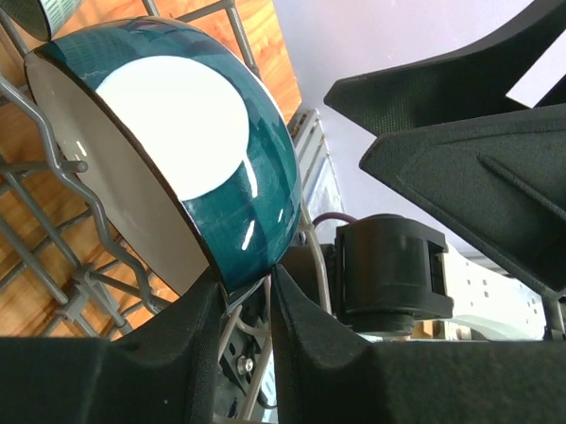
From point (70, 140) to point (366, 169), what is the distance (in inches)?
4.41

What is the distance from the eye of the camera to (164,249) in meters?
0.173

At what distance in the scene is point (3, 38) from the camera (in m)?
0.163

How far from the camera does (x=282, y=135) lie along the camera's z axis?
0.132m

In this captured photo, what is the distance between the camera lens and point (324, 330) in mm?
85

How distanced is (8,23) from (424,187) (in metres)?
0.178

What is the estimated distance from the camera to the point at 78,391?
0.030m

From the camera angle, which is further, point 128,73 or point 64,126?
point 64,126

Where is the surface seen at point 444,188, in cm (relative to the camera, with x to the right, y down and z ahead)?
(5.1, -0.7, 13.4)

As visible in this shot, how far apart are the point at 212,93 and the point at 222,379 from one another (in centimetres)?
24.2

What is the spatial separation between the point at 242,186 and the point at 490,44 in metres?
0.150

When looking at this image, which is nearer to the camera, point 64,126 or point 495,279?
point 64,126

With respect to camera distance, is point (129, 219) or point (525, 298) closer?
point (129, 219)

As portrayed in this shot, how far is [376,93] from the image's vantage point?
199 mm

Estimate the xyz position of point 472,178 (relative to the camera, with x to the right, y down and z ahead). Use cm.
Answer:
(5.9, -1.1, 13.3)

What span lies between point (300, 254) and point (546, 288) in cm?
21.4

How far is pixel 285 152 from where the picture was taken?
5.20 inches

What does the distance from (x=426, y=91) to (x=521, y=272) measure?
98 mm

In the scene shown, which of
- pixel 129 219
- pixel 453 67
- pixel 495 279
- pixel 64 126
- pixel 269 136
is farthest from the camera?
pixel 495 279

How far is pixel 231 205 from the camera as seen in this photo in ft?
0.371

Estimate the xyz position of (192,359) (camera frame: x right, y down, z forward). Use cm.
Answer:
(-1.4, 2.3, 6.3)

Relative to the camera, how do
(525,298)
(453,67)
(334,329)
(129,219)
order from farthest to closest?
(525,298)
(453,67)
(129,219)
(334,329)

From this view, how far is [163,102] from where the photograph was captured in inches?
4.12
